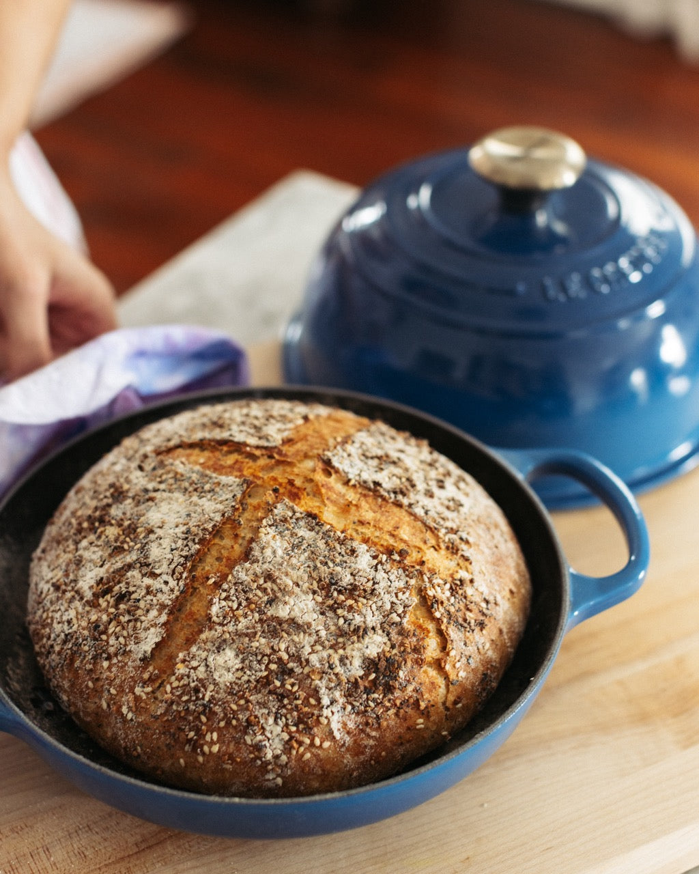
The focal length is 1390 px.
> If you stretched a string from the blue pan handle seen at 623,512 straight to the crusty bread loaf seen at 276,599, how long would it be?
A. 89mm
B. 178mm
B
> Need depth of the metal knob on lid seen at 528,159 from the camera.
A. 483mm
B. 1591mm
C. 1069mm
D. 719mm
D
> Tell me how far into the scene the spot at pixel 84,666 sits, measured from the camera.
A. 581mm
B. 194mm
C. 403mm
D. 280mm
A
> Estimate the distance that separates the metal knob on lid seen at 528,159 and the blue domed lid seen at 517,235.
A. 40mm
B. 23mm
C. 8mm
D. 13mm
A
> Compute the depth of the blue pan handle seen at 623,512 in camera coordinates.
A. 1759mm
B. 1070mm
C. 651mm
C
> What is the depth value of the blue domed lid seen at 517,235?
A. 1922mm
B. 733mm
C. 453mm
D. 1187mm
B
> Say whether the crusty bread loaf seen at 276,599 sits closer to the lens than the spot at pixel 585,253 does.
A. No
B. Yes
B
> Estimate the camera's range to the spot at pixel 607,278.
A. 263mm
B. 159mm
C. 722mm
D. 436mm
C
